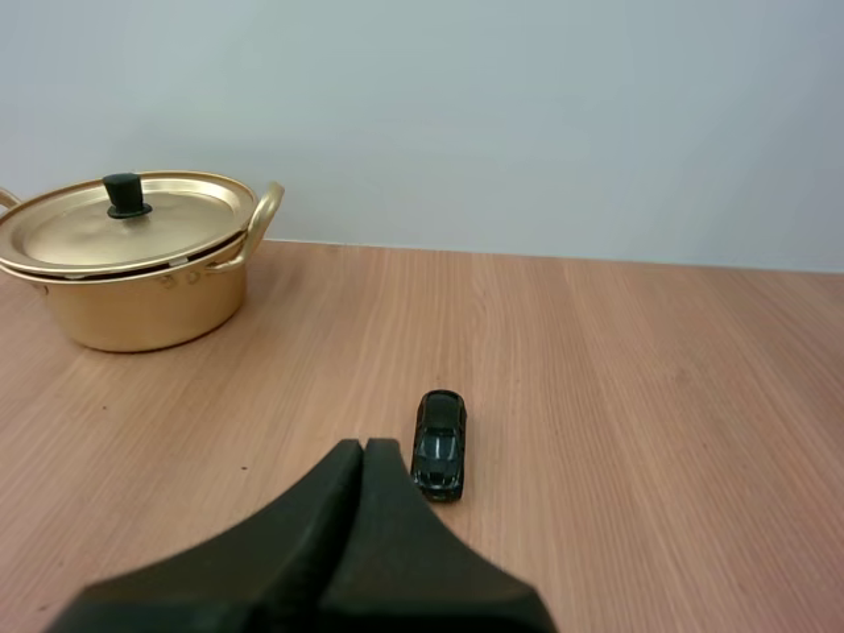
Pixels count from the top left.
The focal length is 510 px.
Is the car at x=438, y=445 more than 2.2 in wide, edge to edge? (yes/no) no
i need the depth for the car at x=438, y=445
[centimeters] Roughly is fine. The depth is 26 cm.
